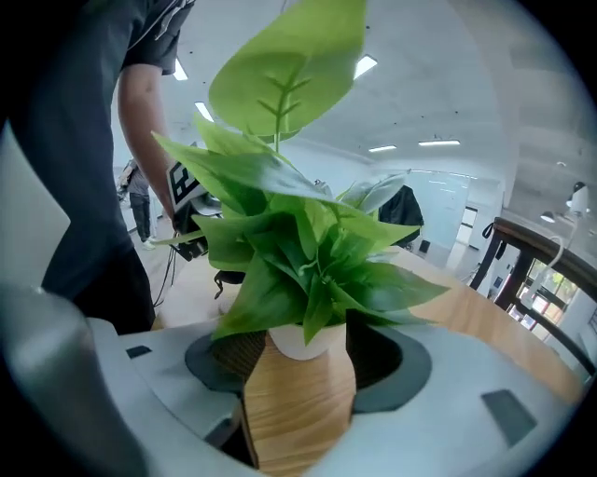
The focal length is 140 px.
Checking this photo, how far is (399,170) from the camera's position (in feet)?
13.927

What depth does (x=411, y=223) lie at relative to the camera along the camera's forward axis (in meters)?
1.362

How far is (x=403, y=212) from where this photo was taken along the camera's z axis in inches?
53.57
